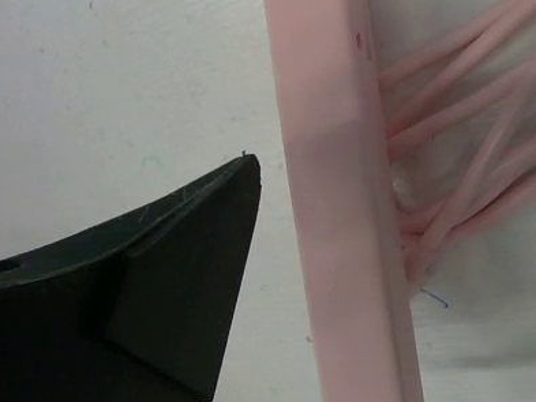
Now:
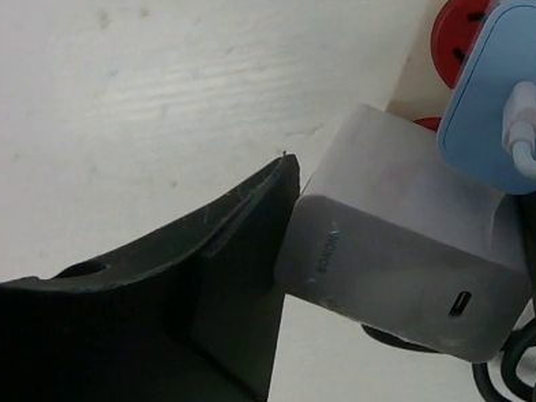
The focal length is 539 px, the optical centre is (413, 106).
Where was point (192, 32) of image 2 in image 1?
hidden
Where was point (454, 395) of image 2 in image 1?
out of view
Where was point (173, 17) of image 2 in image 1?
hidden
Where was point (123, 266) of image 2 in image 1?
on the gripper
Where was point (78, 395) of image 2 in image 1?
on the gripper
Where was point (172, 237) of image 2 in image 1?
on the gripper
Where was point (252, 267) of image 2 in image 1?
on the gripper
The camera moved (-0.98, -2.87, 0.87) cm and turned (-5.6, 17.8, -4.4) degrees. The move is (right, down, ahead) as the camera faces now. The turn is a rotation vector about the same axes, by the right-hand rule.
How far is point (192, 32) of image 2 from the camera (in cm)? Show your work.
In image 1: hidden, so can't triangulate
Estimated depth ≈ 18.7 cm
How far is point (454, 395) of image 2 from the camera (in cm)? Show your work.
In image 1: out of view, so can't triangulate
Estimated depth ≈ 25.3 cm
